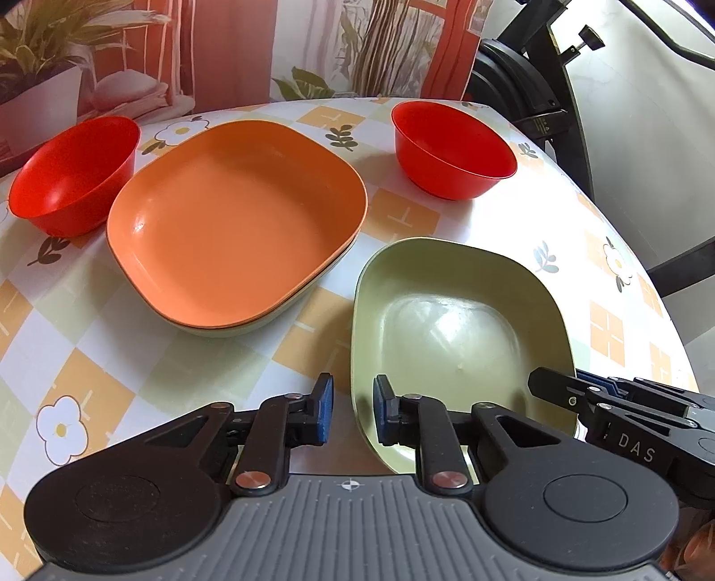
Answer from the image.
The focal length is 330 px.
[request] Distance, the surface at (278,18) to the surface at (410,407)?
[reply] Around 48.4 centimeters.
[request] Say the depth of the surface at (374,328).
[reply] Close to 19.0 centimeters.
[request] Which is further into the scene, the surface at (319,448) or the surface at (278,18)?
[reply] The surface at (278,18) is deeper.
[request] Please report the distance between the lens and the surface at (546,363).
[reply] 18.9 centimeters.
